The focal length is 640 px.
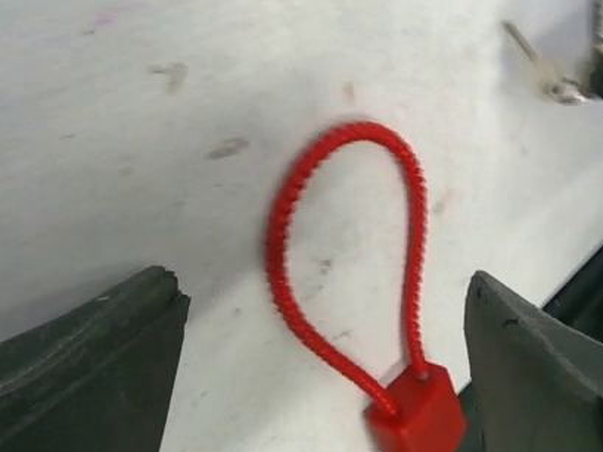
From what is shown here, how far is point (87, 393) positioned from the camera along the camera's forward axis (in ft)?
0.33

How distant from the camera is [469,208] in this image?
0.781ft

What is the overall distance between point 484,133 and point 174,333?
0.456 feet

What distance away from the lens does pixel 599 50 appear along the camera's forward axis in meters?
0.20

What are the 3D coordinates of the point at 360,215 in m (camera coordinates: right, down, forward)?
(0.019, -0.003, 0.196)

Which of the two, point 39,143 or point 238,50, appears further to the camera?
point 238,50

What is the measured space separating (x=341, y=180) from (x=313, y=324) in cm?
4.5

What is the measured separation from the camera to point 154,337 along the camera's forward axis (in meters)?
0.13

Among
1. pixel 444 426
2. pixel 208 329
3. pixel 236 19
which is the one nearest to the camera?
pixel 236 19

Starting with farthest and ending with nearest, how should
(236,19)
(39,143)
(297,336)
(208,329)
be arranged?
1. (297,336)
2. (208,329)
3. (236,19)
4. (39,143)

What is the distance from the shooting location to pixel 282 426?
202mm

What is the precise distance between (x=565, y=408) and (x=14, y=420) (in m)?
0.07

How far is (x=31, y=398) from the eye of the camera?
0.08 m

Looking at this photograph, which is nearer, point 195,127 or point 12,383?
point 12,383

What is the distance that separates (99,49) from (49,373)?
0.07 meters

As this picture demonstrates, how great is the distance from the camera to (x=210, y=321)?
169 millimetres

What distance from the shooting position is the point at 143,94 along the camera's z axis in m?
0.14

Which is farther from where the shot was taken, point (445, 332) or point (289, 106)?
point (445, 332)

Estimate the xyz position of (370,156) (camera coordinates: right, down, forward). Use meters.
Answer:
(0.021, -0.021, 0.192)

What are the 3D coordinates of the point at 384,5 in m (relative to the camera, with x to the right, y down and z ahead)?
(0.023, -0.062, 0.176)

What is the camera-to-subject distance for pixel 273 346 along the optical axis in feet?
0.62

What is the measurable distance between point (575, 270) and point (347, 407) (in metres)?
0.17

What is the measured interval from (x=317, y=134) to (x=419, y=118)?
4.4 centimetres
